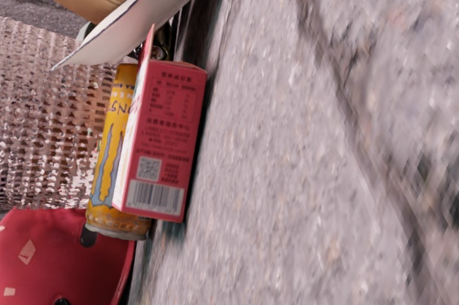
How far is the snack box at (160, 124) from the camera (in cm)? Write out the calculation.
Edges: (153, 25), (121, 211)
True size ≈ 13.7 cm
Size in the image = sqrt((153 - 121)^2 + (211 - 25)^2) = 189 px
Focal length ≈ 750 px
Distance = focal length * true size / size in the image = 750 * 13.7 / 189 = 54.4 cm
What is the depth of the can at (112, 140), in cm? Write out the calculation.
Edges: (128, 63), (116, 238)
True size ≈ 15.2 cm
Size in the image = sqrt((128 - 116)^2 + (238 - 63)^2) = 175 px
Distance = focal length * true size / size in the image = 750 * 15.2 / 175 = 65.1 cm
